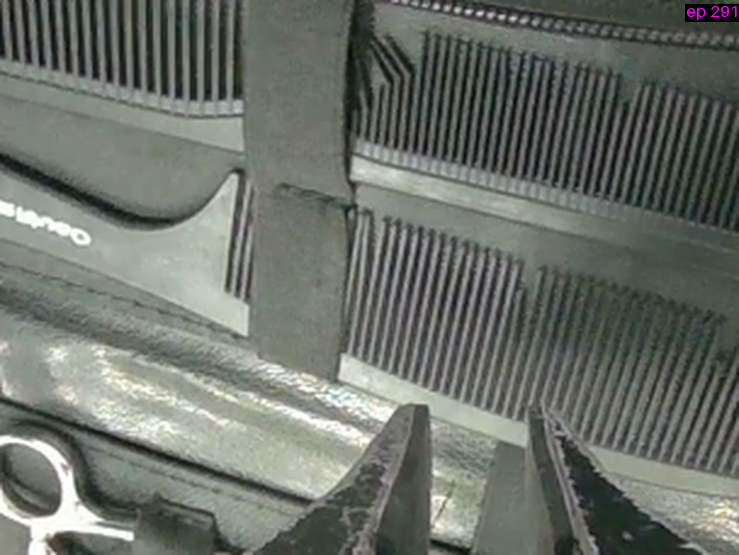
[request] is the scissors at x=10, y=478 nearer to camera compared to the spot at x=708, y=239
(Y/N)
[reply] N
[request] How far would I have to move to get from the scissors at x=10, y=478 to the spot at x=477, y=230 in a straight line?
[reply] ~13.2 cm
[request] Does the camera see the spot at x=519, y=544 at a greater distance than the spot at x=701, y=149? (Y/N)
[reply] Y
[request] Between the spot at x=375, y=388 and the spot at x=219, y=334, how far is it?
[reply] ~3.5 cm
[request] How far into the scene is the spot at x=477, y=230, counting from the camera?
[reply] ~16.8 cm
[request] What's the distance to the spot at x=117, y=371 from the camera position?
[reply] ~21.8 cm
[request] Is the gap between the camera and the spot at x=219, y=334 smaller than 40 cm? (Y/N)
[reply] Y
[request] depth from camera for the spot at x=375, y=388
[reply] ~18.5 cm
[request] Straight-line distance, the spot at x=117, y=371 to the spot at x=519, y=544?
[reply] ~9.5 cm
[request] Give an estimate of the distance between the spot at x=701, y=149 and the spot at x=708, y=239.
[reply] ~1.5 cm
